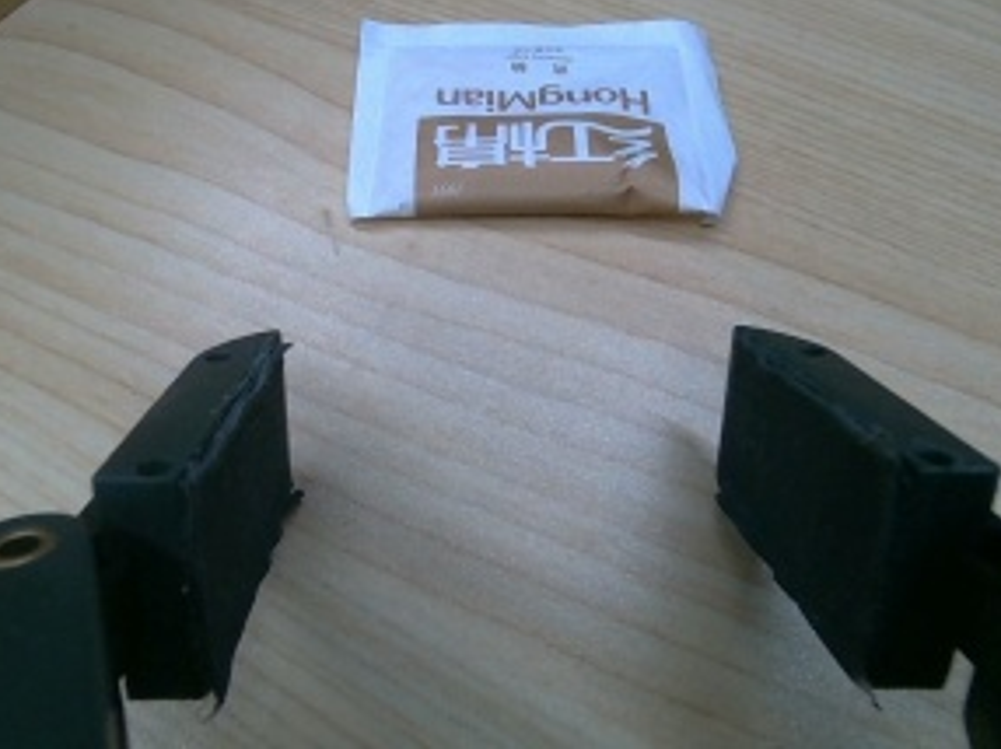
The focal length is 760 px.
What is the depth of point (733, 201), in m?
0.133
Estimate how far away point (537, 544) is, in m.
0.103
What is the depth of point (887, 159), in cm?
13.9
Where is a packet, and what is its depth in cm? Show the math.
Pixel: (519, 120)
Endpoints: (355, 120), (722, 120)
Size in the image = 722 − 355 = 367 px
Actual size ≈ 6.7 cm
Distance from the camera = focal length × actual size ÷ size in the image = 760 × 6.7 ÷ 367 = 13.9 cm
